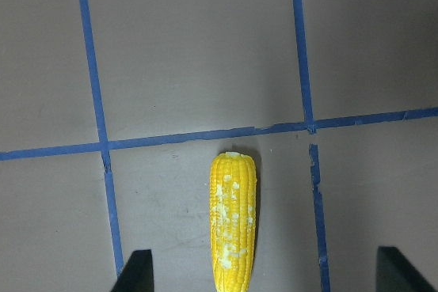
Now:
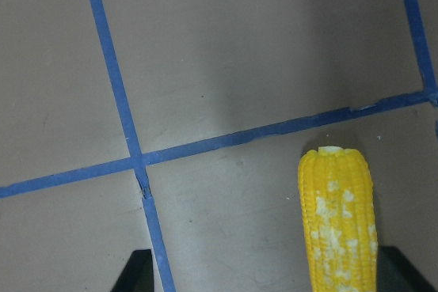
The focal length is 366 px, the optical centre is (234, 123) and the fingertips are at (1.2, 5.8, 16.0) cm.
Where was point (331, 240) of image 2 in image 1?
[222, 213]
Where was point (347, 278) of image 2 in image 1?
[229, 239]
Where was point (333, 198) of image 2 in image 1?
[226, 186]
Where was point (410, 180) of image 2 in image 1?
[288, 181]
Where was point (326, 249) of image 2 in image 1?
[219, 219]
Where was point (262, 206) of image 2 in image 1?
[187, 188]
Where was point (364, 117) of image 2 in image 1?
[263, 135]
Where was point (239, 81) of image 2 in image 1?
[181, 99]
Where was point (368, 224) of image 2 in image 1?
[248, 205]
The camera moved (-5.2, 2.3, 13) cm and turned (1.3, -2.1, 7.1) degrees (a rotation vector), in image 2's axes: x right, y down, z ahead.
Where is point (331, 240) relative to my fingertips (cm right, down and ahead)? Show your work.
Same point in image 1: (222, 213)
Lens distortion: small
With the camera's turn undone = (222, 213) rotated by (-1.3, 2.1, -7.1) degrees = (247, 222)
Disparity in x = 247 − 331 = -84 px
Pixels from centre = 247 − 234 = 13 px
Depth = (focal length × move right − pixels from centre × move ahead) / disparity = (366 × (-5.2) − 13 × 13) / (-84) = (-1903.2 − 169) / (-84) = -2072.2 / (-84) = 24.7 cm
Right of the camera = (x − centre x) × depth / focal length = (331 − 234) × 24.7 / 366 = 6.5 cm
Down from the camera = (y − centre y) × depth / focal length = (240 − 123) × 24.7 / 366 = 7.9 cm
From the fingertips = (right, down, depth) − fingertips = (6.5, 7.9, 24.7) − (1.2, 5.8, 16.0) = (5.3, 2.1, 8.7) cm
Between the fingers? no
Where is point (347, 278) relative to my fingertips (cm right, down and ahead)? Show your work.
Same point in image 1: (229, 239)
Lens distortion: small
With the camera's turn undone = (229, 239) rotated by (-1.3, 2.1, -7.1) degrees = (257, 247)
Disparity in x = 257 − 347 = -90 px
Pixels from centre = 257 − 234 = 23 px
Depth = (focal length × move right − pixels from centre × move ahead) / disparity = (366 × (-5.2) − 23 × 13) / (-90) = (-1903.2 − 299) / (-90) = -2202.2 / (-90) = 24.5 cm
Right of the camera = (x − centre x) × depth / focal length = (347 − 234) × 24.5 / 366 = 7.6 cm
Down from the camera = (y − centre y) × depth / focal length = (278 − 123) × 24.5 / 366 = 10.4 cm
From the fingertips = (right, down, depth) − fingertips = (7.6, 10.4, 24.5) − (1.2, 5.8, 16.0) = (6.4, 4.6, 8.5) cm
Between the fingers? no
